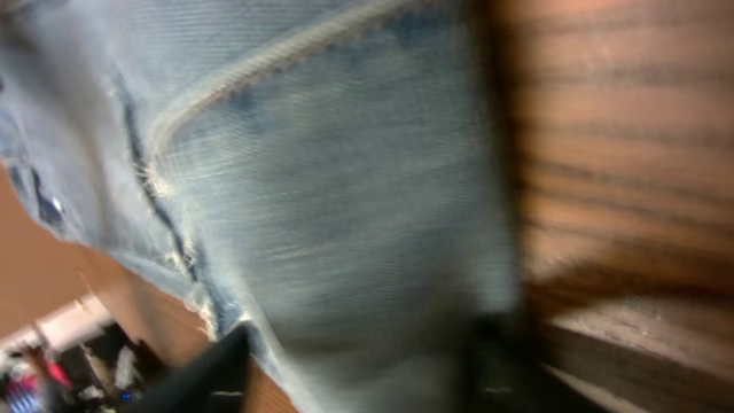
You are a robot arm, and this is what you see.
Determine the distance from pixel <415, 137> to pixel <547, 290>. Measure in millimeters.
47
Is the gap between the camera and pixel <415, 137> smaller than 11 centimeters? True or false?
True.
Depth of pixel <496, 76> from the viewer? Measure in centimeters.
7.6
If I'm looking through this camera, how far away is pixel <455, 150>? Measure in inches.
3.2
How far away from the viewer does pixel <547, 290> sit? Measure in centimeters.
8.6
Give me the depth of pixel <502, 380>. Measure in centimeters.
7.1
